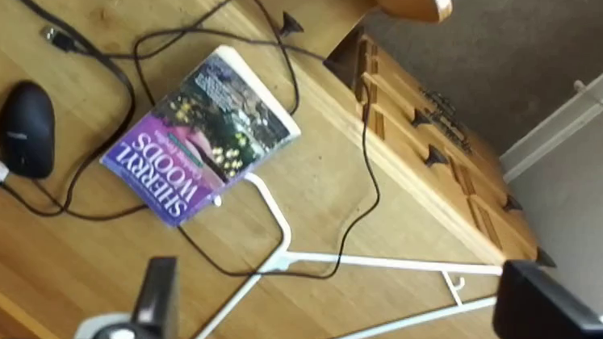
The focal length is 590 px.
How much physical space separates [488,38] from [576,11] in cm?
15.0

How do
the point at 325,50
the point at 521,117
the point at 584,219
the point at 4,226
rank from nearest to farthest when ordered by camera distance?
the point at 4,226, the point at 325,50, the point at 584,219, the point at 521,117

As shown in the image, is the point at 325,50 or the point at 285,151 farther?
the point at 325,50

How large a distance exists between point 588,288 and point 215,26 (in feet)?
2.203

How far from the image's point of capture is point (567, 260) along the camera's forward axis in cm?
95.6

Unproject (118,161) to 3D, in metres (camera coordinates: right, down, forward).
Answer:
(-0.170, -0.008, 0.536)

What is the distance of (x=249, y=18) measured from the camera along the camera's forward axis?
523 millimetres

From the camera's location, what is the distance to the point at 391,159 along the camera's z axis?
56.1cm

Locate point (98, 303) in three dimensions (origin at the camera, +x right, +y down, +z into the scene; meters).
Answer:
(-0.229, 0.151, 0.636)

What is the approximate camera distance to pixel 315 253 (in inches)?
23.48

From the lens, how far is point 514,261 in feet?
0.523

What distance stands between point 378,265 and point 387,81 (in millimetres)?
353

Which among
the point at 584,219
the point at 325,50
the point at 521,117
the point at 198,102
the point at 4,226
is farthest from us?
the point at 521,117

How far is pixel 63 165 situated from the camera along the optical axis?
22.51 inches

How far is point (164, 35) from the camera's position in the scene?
20.27 inches

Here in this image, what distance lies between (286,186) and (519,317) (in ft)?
1.380

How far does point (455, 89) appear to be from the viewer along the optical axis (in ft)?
4.040

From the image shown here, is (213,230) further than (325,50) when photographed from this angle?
No

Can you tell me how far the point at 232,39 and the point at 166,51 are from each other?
0.060 meters

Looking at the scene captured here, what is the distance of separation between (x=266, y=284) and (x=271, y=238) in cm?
5.8

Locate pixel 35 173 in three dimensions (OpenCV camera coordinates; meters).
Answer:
(-0.264, 0.003, 0.562)

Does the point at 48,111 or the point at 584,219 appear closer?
the point at 48,111

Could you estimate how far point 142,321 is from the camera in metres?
0.118
